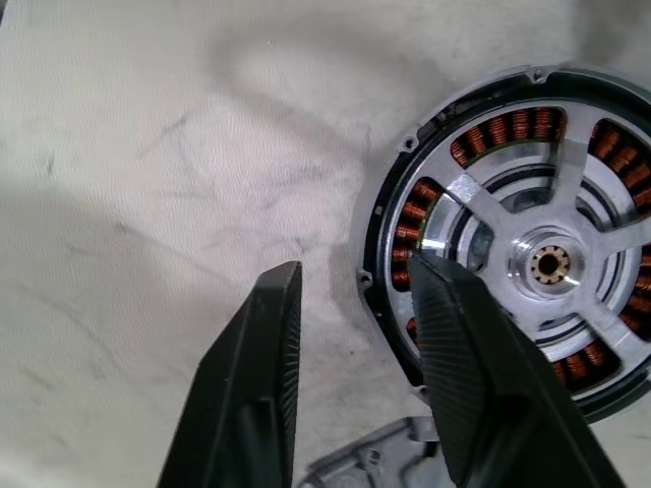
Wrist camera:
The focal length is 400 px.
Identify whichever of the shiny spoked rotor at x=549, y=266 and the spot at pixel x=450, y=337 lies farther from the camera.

shiny spoked rotor at x=549, y=266

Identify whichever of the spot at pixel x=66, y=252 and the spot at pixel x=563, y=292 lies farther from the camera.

spot at pixel x=66, y=252

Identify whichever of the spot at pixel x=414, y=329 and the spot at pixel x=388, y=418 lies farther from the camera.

spot at pixel x=388, y=418

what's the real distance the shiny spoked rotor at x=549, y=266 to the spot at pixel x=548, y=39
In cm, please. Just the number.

7.8

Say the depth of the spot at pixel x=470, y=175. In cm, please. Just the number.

11.6

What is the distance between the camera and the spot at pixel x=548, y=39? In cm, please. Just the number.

13.4

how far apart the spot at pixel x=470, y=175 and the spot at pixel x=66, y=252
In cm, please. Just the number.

13.9

